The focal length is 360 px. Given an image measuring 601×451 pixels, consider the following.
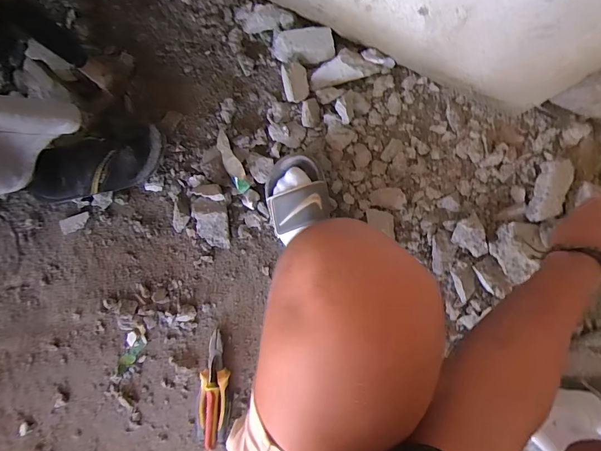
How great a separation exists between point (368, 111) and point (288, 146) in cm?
15.9

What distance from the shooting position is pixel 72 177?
59.9 cm

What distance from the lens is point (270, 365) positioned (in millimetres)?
220

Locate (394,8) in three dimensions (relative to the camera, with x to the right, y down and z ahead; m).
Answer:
(0.131, -0.303, 0.492)

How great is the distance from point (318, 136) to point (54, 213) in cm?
56.1

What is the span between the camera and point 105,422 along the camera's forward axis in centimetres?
68.9

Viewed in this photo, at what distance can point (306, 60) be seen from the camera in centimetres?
64.3

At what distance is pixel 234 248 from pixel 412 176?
35.5 centimetres

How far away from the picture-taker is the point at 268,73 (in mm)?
666

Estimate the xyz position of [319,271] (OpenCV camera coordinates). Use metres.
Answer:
(0.010, 0.025, 0.198)

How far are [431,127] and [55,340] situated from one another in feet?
2.61

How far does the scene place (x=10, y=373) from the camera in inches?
27.76

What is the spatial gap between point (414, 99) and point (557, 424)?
0.55 m

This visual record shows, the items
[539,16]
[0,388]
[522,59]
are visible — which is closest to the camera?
[539,16]

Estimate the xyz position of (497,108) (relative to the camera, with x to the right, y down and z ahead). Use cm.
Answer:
(34.6, -20.5, 61.7)

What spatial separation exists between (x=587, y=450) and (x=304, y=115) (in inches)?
24.36

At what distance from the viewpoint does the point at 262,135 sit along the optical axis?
2.185 feet

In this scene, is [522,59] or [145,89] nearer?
[522,59]

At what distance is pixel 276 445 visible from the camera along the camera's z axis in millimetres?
224

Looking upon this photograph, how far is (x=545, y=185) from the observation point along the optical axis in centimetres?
59.1

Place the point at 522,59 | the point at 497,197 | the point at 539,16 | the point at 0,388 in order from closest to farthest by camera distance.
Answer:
the point at 539,16, the point at 522,59, the point at 497,197, the point at 0,388

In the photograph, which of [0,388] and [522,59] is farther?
[0,388]

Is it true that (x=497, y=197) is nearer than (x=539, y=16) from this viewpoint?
No
